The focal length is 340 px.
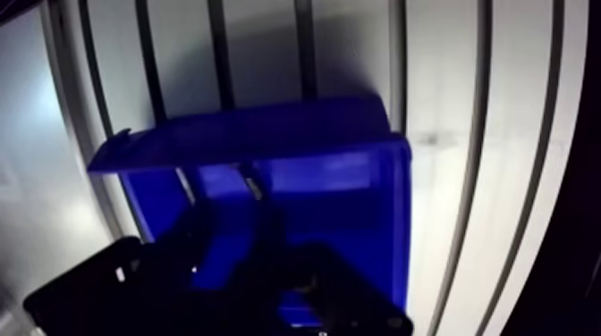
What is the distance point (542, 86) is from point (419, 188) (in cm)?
10.4

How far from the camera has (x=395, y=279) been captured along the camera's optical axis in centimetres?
15.4

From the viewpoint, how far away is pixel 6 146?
0.778ft

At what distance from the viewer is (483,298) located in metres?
0.24

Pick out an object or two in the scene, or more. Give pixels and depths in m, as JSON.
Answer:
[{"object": "slotted table", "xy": [514, 134], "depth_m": 0.179}]

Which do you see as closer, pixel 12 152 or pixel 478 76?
pixel 478 76

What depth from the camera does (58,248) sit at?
11.50 inches

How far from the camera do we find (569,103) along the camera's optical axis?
161mm

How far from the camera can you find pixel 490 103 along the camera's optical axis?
173 mm

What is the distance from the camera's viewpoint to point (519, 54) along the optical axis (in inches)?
6.14

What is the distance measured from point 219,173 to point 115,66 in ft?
0.34

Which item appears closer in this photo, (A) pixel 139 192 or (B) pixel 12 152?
(A) pixel 139 192

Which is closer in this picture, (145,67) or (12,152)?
(145,67)

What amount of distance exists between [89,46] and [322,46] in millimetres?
162

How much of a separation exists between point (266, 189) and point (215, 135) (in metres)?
0.07

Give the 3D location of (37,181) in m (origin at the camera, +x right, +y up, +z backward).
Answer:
(-0.240, -0.004, -0.250)

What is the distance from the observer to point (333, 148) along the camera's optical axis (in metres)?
0.12

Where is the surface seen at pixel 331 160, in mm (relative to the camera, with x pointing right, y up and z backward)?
(21, 10, -205)
